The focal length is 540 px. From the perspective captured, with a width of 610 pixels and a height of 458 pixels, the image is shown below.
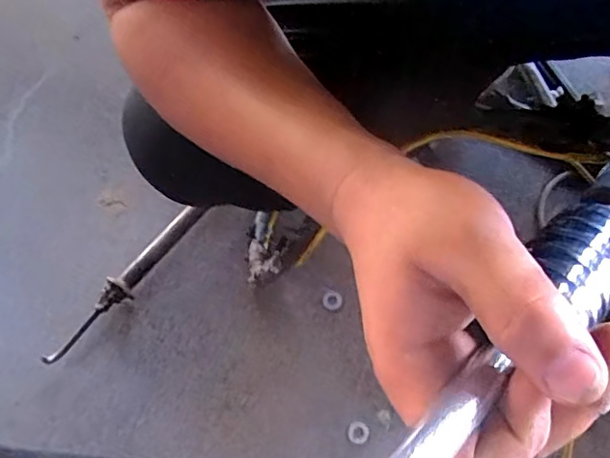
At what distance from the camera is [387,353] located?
19.2cm

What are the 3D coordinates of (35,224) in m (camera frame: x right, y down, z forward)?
(-0.349, -0.006, 0.724)

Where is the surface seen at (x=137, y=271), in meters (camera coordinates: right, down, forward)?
(-0.199, 0.051, 0.655)

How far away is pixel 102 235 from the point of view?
0.713 meters

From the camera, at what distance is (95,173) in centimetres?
74.5

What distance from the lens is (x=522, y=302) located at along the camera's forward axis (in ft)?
0.542

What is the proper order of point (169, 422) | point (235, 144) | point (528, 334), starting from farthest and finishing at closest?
point (169, 422) → point (235, 144) → point (528, 334)

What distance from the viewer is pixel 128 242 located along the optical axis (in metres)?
0.716

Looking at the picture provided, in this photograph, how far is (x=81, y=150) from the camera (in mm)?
758

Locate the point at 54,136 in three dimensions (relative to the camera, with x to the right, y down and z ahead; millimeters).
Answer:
(-346, -128, 772)

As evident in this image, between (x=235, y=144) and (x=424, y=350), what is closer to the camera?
(x=424, y=350)

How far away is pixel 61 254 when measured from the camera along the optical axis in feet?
2.313

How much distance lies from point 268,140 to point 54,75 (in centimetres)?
66.5

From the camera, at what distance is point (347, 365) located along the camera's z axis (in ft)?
2.088

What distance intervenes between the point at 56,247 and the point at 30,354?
0.134m

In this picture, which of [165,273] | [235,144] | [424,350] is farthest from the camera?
[165,273]

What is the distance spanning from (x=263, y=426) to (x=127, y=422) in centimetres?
15.1

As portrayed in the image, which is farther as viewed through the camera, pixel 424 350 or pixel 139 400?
pixel 139 400

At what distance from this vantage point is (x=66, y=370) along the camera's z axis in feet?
2.130

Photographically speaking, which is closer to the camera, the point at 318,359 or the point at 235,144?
the point at 235,144

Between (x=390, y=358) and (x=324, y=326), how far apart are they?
46.9 cm

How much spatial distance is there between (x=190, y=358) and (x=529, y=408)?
523 millimetres

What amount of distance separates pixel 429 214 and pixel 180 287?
0.532 meters
